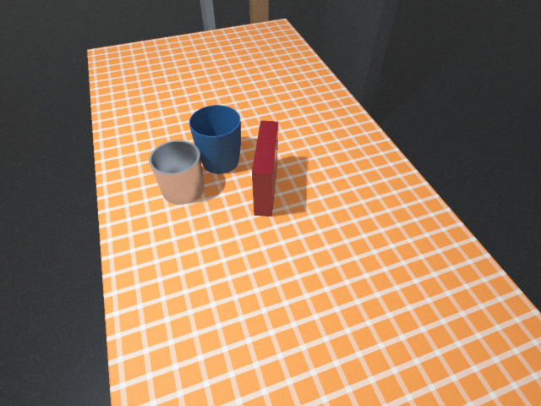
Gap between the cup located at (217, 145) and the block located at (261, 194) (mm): 36 millimetres
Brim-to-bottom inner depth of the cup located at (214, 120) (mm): 90 millimetres
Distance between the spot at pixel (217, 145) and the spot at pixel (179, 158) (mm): 84 millimetres
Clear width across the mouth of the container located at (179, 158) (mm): 76 millimetres
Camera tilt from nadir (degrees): 40°
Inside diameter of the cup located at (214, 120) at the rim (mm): 86 millimetres
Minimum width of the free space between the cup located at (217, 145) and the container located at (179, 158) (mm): 9 millimetres
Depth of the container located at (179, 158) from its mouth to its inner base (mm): 72 millimetres
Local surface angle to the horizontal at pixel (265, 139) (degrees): 0°
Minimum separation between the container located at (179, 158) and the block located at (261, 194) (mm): 94 millimetres
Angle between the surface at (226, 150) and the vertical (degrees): 4°
